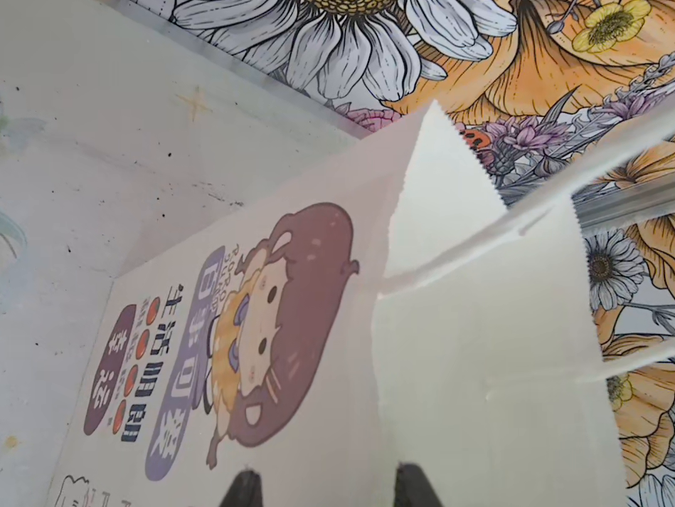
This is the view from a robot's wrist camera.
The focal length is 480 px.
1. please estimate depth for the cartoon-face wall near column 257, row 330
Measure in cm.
16.7
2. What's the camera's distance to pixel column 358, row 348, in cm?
12.6
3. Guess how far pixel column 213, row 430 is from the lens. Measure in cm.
16.5
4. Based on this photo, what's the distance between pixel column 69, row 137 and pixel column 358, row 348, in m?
0.304
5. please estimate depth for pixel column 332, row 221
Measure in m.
0.158
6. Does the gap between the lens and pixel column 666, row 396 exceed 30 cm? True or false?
true
